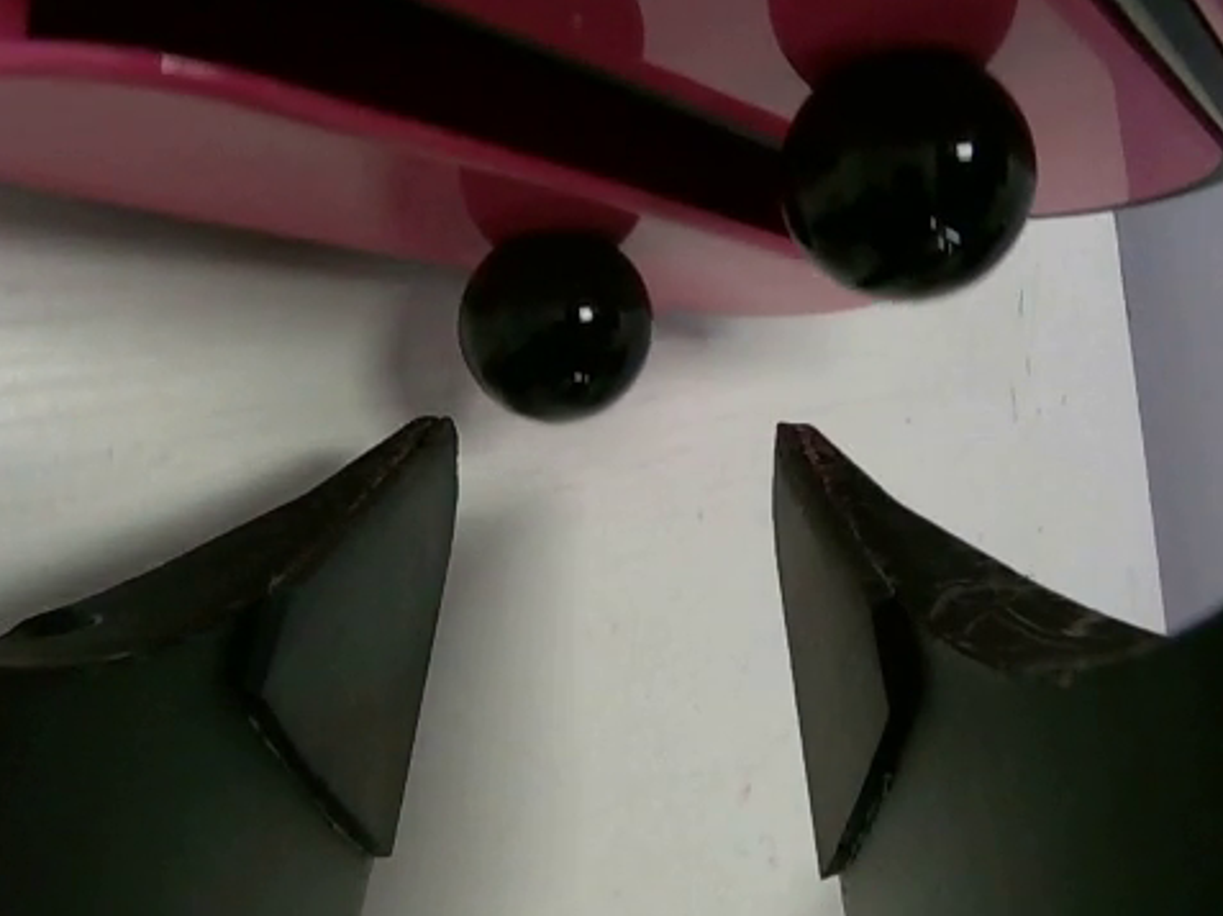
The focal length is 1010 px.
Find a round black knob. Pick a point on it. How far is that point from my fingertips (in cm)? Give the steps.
Where the fingertips would meet: at (611, 444), depth ≈ 14.9 cm
Round black knob: at (908, 160), depth ≈ 11.2 cm
Forward = object depth - fingertip depth = 11.2 - 14.9 = -3.7 cm
Right of the fingertips ≈ 3.5 cm
Down from the fingertips ≈ -3.6 cm
Distance = sqrt(forward^2 + right^2 + down^2) = sqrt((-3.7)^2 + 3.5^2 + (-3.6)^2) = 6.2 cm
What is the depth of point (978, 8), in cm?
10.8
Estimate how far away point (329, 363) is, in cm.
16.7
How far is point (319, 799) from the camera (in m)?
0.089
